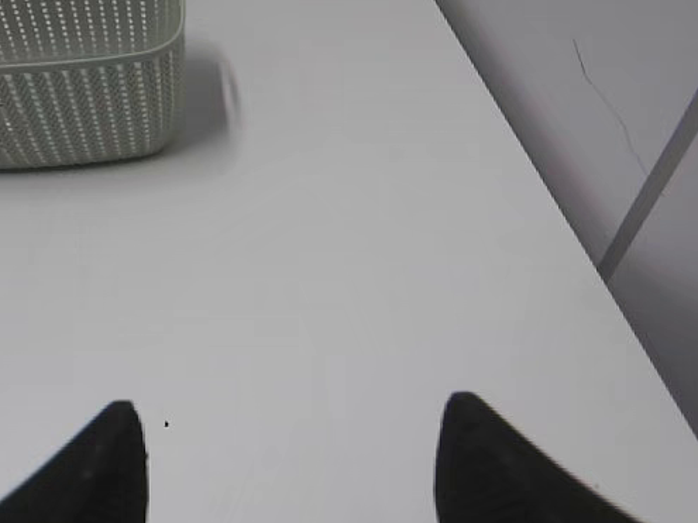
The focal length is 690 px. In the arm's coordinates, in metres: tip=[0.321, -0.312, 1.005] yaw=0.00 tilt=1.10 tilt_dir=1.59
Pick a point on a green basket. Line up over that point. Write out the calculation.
Green basket: at (24, 81)
Going straight down, the gripper lands: below the picture
Gap right in the picture ≈ -0.162 m
Gap up in the picture ≈ 0.317 m
Picture right, in the arm's axes = (cos(yaw), sin(yaw)) = (cos(0.00), sin(0.00)) = (1.000, 0.000)
Picture up, in the arm's axes = (-sin(yaw), cos(yaw)) = (0.000, 1.000)
Move = gap right · picture right + gap up · picture up = -0.162 · (1.000, 0.000) + 0.317 · (0.000, 1.000) = (-0.162, 0.317) m
Target = tip + move = (0.321, -0.312) + (-0.162, 0.317) = (0.159, 0.005) m
Distance to move = √((-0.162)² + 0.317²) = 0.356 m
Lined up before the move (within 0.02 m)? 0.356 ≥ 0.02, so no
